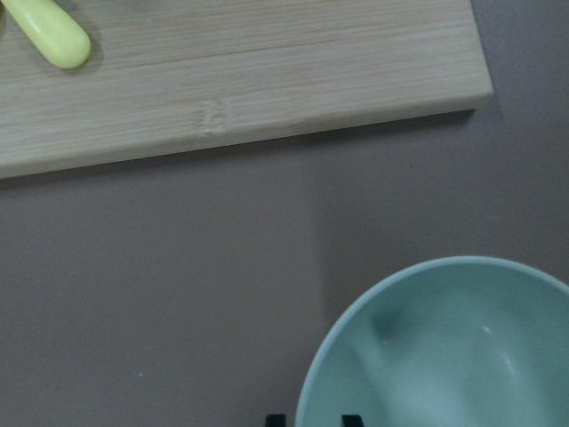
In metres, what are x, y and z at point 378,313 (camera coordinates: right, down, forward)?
(0.042, 0.044, 0.185)

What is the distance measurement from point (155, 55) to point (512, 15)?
0.648 ft

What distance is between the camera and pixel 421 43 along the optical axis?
21.2cm

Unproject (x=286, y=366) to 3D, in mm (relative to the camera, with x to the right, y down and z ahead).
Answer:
(1, 72, 196)

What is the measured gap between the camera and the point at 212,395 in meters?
0.193

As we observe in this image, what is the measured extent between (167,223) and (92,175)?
0.147 feet

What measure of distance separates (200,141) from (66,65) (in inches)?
2.82

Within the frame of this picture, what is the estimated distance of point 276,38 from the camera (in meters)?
0.208

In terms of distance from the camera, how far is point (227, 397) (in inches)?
7.59

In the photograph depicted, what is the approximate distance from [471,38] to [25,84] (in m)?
0.224

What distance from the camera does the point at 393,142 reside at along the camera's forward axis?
0.217 m

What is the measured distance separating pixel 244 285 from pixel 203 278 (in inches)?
0.79

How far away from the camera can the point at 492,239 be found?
21.1cm

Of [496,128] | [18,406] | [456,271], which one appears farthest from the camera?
[496,128]

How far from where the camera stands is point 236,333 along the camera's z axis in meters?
0.198

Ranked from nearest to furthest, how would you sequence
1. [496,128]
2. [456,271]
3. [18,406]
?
[456,271]
[18,406]
[496,128]

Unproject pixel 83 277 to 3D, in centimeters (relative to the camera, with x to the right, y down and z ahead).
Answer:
(-9.7, 2.9, 19.8)

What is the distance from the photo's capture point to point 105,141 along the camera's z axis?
196 millimetres

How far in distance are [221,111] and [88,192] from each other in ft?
0.254

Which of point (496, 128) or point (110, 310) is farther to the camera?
point (496, 128)

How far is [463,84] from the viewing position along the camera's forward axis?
8.25 inches

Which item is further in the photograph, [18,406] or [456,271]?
[18,406]
